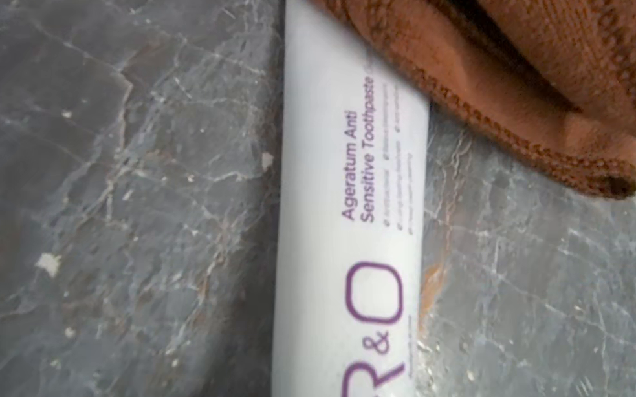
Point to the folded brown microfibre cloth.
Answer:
(503, 40)

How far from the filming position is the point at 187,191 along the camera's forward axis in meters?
0.107

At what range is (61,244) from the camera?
96 mm

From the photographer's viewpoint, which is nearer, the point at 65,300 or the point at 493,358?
the point at 65,300

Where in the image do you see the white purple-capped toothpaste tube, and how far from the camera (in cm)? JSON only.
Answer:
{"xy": [349, 222], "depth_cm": 9.4}

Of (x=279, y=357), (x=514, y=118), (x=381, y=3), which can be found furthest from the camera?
(x=514, y=118)

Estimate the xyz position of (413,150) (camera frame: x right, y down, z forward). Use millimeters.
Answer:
(23, -11, 106)

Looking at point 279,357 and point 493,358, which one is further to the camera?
point 493,358

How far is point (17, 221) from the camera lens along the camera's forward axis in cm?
9.5

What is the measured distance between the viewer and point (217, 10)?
0.120 metres

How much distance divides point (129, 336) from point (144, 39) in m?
0.068

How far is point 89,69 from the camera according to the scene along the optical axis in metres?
0.106

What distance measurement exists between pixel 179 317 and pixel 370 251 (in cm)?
4.6

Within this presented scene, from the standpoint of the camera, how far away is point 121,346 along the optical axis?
0.095m

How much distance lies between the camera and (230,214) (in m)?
0.109

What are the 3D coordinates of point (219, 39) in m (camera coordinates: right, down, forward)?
(-0.027, -0.040, 0.119)

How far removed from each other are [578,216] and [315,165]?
10.1 centimetres

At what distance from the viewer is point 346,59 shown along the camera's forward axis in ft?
0.367

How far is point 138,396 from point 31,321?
2.6 cm
